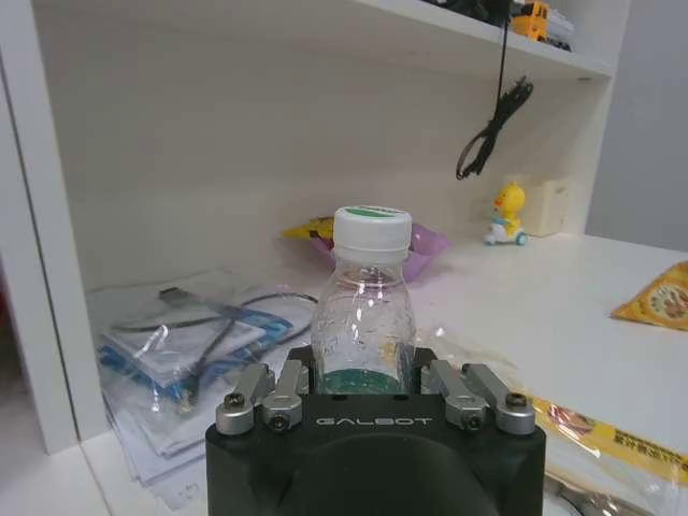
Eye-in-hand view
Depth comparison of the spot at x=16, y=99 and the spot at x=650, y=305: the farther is the spot at x=650, y=305.
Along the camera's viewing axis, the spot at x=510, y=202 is 32.1 inches out.
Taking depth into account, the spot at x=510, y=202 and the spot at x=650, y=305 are 14.4 inches apart.
